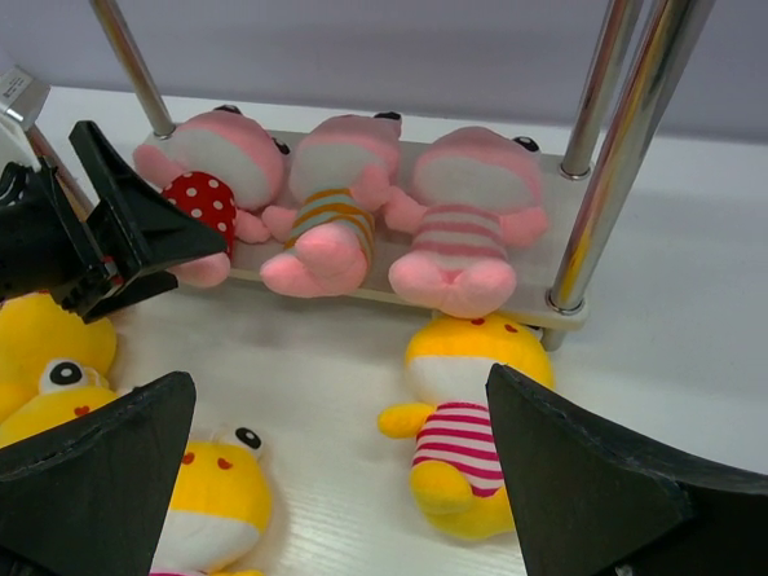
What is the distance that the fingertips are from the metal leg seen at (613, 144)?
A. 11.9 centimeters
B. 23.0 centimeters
B
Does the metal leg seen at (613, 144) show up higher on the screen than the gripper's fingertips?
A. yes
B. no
A
